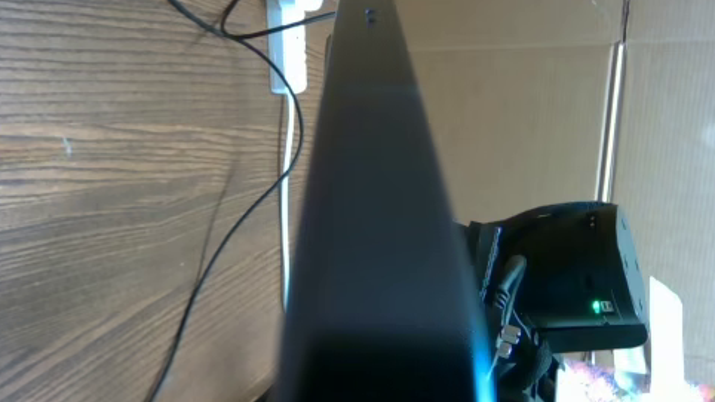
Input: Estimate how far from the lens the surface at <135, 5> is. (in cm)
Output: 40.8
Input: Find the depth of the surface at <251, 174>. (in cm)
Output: 59.5
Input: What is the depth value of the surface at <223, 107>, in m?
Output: 0.534
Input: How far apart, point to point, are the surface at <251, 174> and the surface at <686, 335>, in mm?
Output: 850
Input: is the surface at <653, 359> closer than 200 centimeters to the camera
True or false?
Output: True.
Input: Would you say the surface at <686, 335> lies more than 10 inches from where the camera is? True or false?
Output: True.
